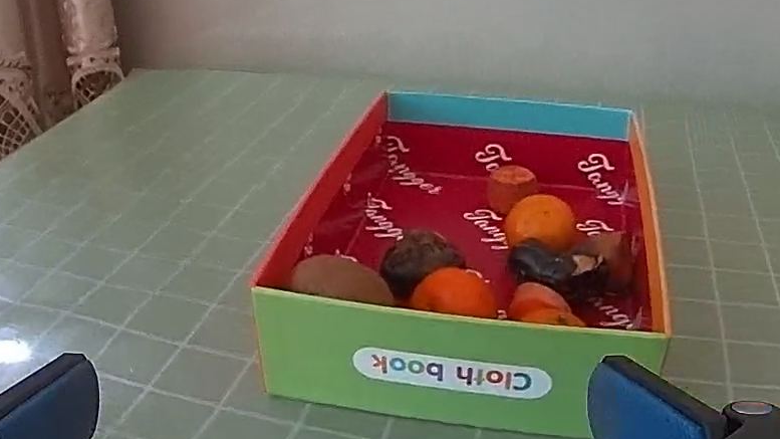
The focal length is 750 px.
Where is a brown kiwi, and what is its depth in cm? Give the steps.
Location: (340, 279)
Opposite edges: (292, 270), (387, 285)
Apparent size = sqrt((387 - 292)**2 + (285 - 270)**2) = 96 px
Actual size ~ 4.1 cm
Distance = focal length * actual size / apparent size = 750 * 4.1 / 96 = 32.0 cm
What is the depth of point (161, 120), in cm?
60.1
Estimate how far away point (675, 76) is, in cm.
60.9
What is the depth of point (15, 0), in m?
0.675
